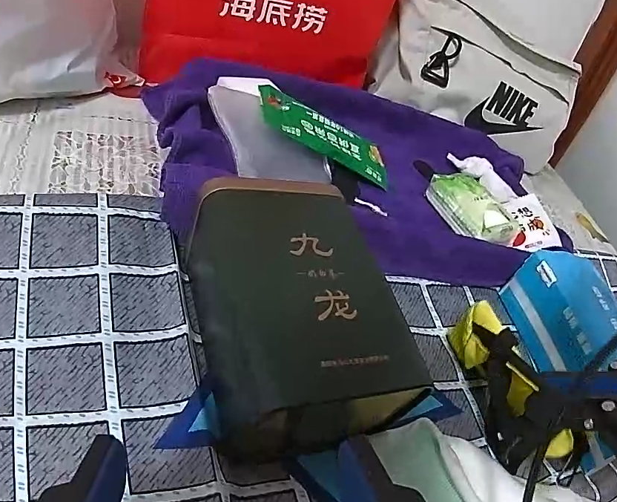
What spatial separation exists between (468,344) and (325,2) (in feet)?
1.045

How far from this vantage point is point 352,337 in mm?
175

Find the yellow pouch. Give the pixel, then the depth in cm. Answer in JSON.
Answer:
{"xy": [466, 340], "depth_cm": 27.2}

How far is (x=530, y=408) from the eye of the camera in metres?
0.208

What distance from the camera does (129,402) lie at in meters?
0.180

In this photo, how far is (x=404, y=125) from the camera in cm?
46.4

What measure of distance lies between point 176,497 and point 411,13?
0.492 m

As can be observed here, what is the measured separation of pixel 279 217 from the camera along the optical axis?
20.9cm

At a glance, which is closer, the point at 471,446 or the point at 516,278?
the point at 471,446

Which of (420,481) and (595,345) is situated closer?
(420,481)

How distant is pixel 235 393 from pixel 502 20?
56.0cm

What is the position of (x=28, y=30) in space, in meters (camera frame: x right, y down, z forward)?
(-0.185, -0.167, 0.252)

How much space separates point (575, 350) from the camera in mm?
273

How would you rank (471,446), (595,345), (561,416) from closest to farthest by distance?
(561,416), (471,446), (595,345)

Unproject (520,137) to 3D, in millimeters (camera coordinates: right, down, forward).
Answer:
(277, -154, 534)

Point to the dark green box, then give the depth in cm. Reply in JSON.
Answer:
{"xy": [302, 319], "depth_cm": 17.2}

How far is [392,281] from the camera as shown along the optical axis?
30.1cm

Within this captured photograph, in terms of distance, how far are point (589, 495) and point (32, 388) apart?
34.4cm

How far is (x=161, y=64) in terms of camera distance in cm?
39.2
